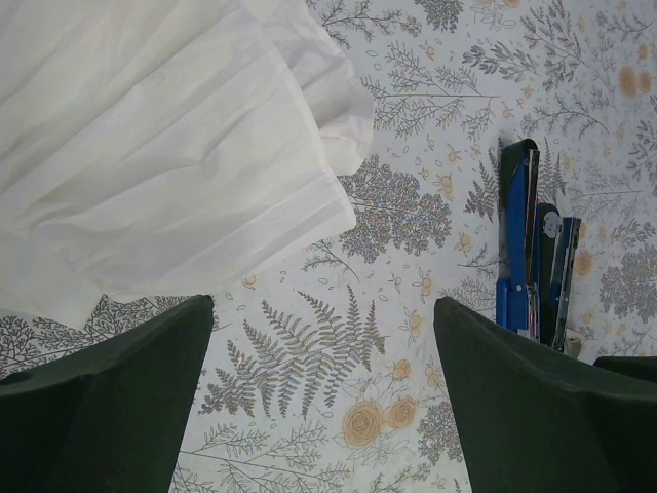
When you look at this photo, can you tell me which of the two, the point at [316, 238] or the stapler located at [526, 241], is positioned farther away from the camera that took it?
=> The stapler located at [526, 241] is the more distant one.
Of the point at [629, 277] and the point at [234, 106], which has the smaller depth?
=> The point at [234, 106], it seems.
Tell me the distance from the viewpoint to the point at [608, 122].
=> I'd estimate 19.0 inches.
